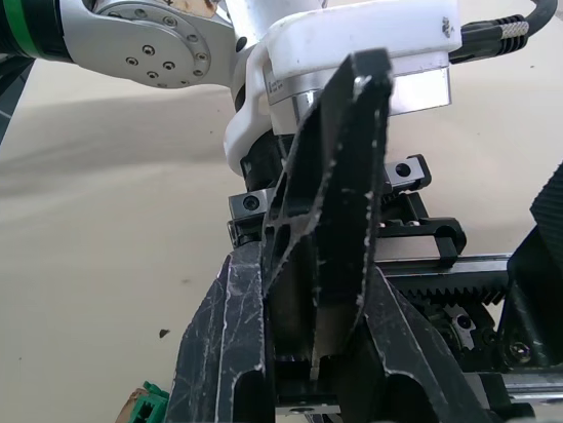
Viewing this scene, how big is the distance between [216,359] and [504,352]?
0.253 ft

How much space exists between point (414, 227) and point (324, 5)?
0.114 metres

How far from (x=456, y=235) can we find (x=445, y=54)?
0.055 metres

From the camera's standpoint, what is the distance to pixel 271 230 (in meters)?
0.077

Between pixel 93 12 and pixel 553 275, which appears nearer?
pixel 553 275

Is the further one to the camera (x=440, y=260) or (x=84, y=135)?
(x=84, y=135)

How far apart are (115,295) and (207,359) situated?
0.136m

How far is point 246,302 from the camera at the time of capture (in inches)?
2.69

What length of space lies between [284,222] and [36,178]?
0.709 feet

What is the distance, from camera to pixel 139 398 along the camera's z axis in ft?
0.453

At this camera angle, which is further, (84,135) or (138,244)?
(84,135)

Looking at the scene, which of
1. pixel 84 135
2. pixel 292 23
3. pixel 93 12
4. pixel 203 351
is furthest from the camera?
pixel 84 135

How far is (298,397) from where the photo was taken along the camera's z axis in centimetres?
8.1

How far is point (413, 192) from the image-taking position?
0.150 metres

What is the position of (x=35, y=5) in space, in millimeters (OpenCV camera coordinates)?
(-105, -88, 164)

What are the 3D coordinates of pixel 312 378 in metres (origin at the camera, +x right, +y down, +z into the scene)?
(0.006, 0.033, 0.079)

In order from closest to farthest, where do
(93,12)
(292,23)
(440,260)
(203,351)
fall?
1. (203,351)
2. (292,23)
3. (440,260)
4. (93,12)

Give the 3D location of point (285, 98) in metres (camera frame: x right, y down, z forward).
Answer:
(0.001, -0.028, 0.098)

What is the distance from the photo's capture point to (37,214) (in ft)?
0.691

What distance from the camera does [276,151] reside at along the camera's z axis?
0.146 m

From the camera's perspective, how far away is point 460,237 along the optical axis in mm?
123

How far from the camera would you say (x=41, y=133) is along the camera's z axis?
0.250 metres
